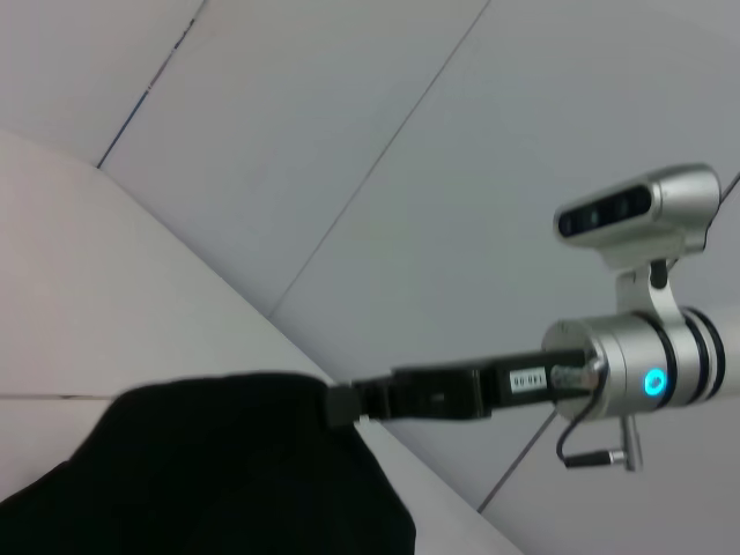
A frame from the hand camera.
<question>I'd like to know the distance between the spot at x=436, y=126 and the spot at x=404, y=152. [inches] Round it.</question>
<answer>2in</answer>
<question>Does the camera see the spot at x=152, y=340 at a greater distance than the spot at x=710, y=439?</question>
<answer>Nope</answer>
<question>Estimate depth: the spot at x=611, y=283. [inches] Round it.</question>
<answer>33in</answer>
<question>Which is further into the scene, the spot at x=65, y=258 or the spot at x=481, y=75?</question>
<answer>The spot at x=481, y=75</answer>
<question>Estimate the distance between the camera and the spot at x=404, y=152. [inches] Round it.</question>
<answer>37in</answer>
<question>How far back from the lens is the spot at x=436, y=126? [inches] Round it.</question>
<answer>37in</answer>
